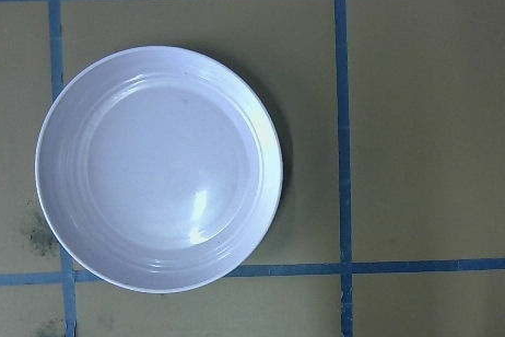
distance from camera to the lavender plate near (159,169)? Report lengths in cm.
around 43.1 cm
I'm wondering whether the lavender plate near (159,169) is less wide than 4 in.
no
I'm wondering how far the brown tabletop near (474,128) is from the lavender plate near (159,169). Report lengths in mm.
around 273 mm
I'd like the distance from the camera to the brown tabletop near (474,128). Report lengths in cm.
around 43.5 cm
